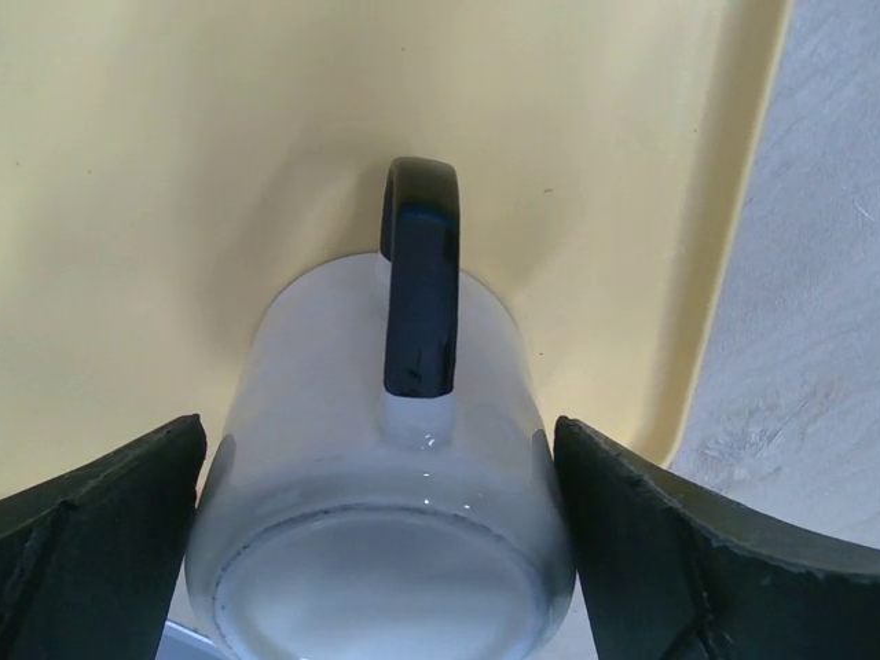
Input: Quick sanity check: is the yellow tray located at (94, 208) closer than 200 millimetres to the end effector tips? (Y/N)
Output: Y
Input: How far left/right must the TCP travel to sit in line with the white mug? No need to be exact. Write numbers in words.
Output: Three millimetres to the right
Input: How distant is the black handle from the gripper fingertips? No need to be exact. Write numbers in words.
Output: Fifty-nine millimetres
